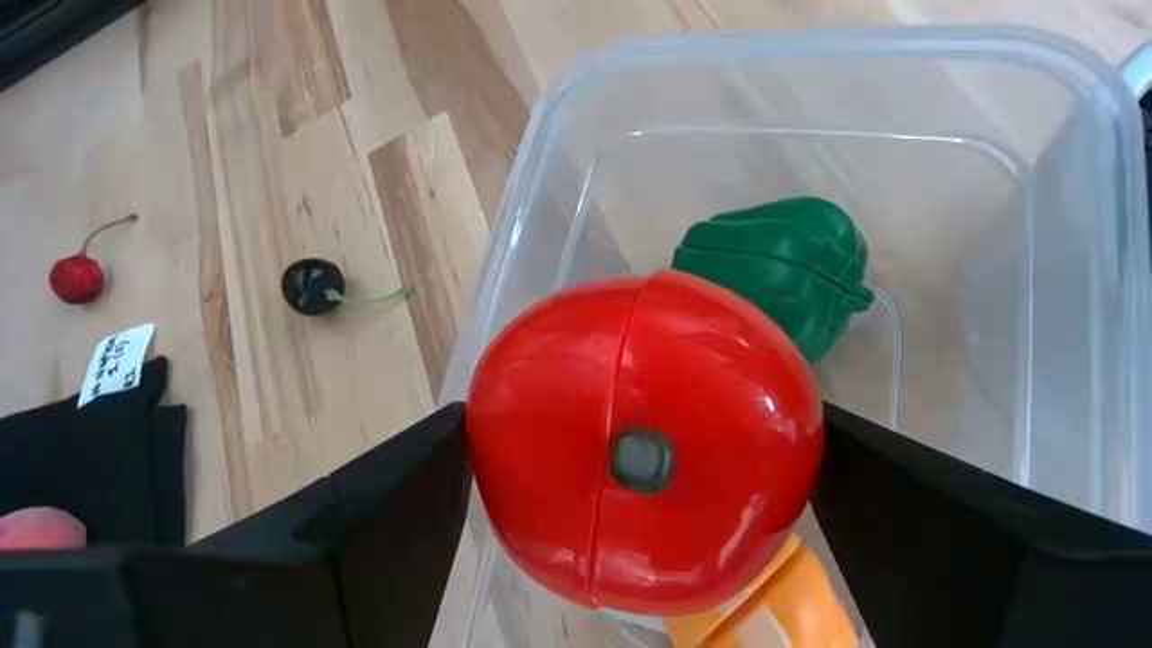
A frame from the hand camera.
(1) Which one is closer up, the red toy tomato at (641, 458) or the green toy pepper at (774, 267)?
Solution: red toy tomato
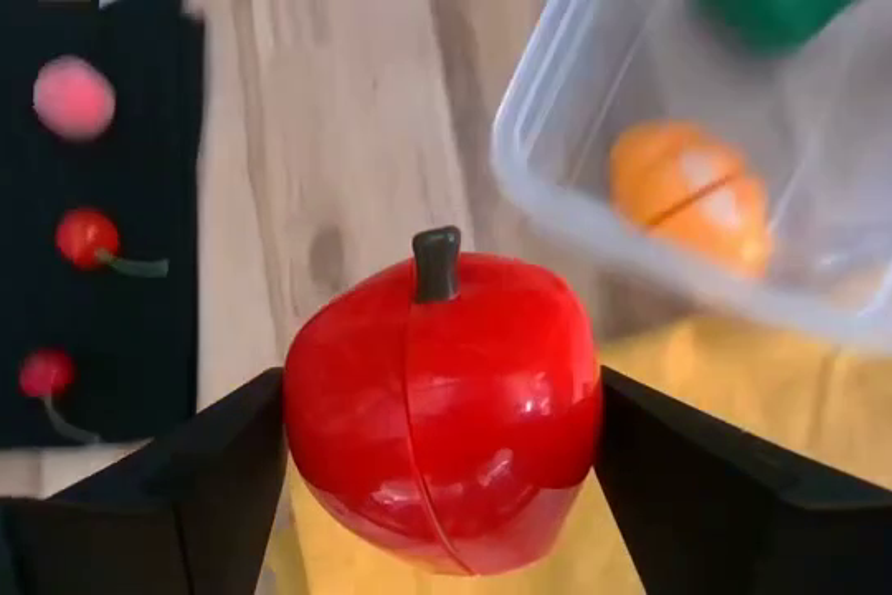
(2) Which one is closer up, the tupperware at (712, 166) or the red toy apple at (440, 422)?
Solution: red toy apple
